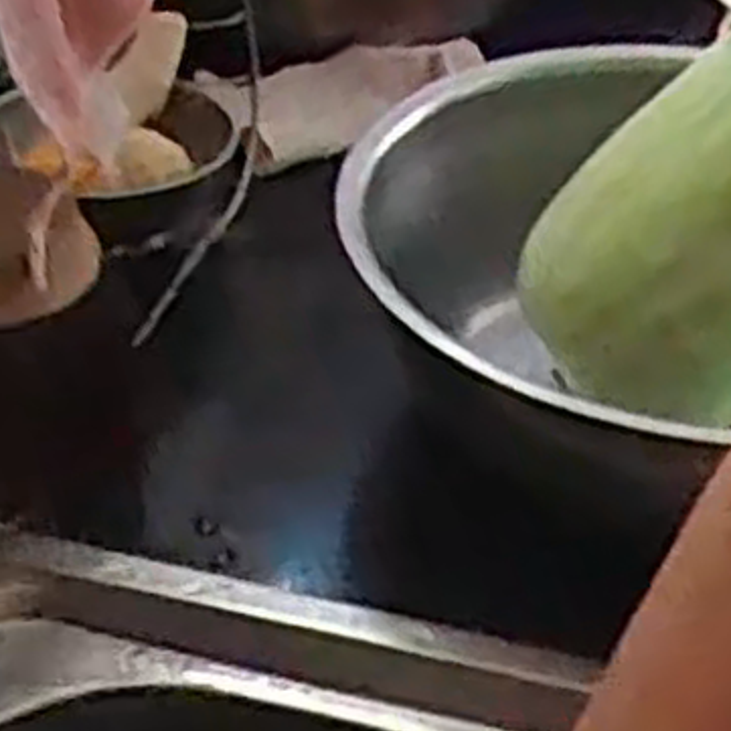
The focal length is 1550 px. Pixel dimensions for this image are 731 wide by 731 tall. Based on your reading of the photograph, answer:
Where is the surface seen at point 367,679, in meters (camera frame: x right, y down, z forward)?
(0.001, 0.107, 0.529)

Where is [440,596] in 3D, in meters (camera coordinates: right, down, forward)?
(0.031, 0.095, 0.643)

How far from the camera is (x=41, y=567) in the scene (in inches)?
21.63

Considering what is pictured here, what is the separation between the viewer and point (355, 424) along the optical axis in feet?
2.143

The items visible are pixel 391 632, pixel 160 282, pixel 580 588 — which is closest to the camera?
pixel 391 632

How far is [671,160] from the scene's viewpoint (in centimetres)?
55.5

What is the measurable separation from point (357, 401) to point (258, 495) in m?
0.058

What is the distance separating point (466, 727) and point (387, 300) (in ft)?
0.484

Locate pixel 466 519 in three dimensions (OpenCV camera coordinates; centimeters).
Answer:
(4.2, 6.4, 64.7)

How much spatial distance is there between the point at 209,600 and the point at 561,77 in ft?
0.919

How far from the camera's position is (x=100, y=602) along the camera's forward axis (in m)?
0.547

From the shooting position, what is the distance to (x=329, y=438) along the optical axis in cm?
65.1

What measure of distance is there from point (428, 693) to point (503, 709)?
2.5 centimetres

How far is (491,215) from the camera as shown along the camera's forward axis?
666mm

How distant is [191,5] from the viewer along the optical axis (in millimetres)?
734

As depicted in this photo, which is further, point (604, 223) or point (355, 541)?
point (355, 541)

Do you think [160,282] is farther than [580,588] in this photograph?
Yes

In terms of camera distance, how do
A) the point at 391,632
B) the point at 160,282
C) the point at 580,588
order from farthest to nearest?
the point at 160,282 > the point at 580,588 > the point at 391,632

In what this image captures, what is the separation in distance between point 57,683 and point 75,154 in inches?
7.36

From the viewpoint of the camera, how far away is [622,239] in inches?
22.12

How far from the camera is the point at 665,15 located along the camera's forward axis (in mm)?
1033

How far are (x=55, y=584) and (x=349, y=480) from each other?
14.9 cm

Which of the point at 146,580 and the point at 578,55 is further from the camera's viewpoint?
the point at 578,55
